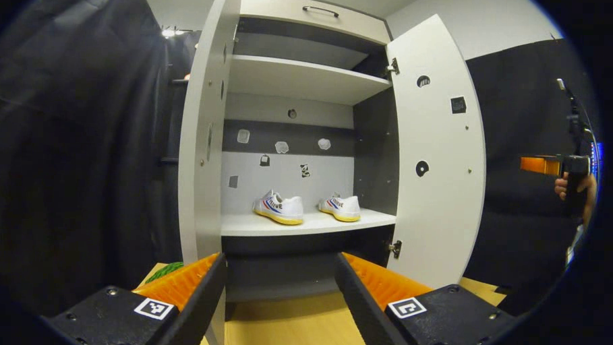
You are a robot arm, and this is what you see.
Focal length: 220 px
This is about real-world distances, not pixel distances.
Measure the spot at pixel (x=251, y=44) to the spot at pixel (x=328, y=220), straight line.
Answer: About 65.1 centimetres.
Guess how far the spot at pixel (x=346, y=127) is from the lens.
Answer: About 77.4 centimetres.
Along the viewing direction, how far away is the spot at pixel (x=297, y=198)?
Answer: About 49.8 centimetres.
What's the distance from my viewpoint to the spot at pixel (x=128, y=39)?
Answer: About 43.0 centimetres.
Work out whether the spot at pixel (x=251, y=44) or the spot at pixel (x=261, y=9) is the more distant one.
Answer: The spot at pixel (x=251, y=44).
